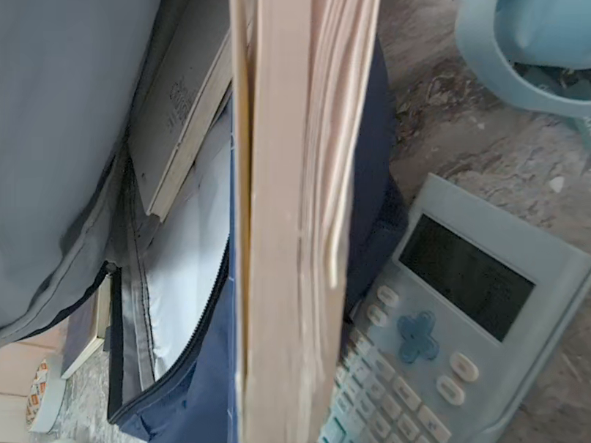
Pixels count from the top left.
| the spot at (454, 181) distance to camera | 0.232 m |
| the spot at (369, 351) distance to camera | 0.224 m |
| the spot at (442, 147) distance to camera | 0.244 m |
